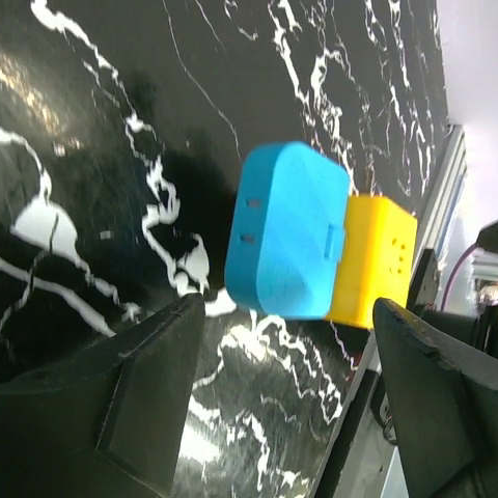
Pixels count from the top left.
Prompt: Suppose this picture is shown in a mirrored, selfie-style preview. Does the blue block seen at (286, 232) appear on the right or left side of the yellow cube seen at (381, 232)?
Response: right

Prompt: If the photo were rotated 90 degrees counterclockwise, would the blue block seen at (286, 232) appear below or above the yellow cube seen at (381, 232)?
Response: below

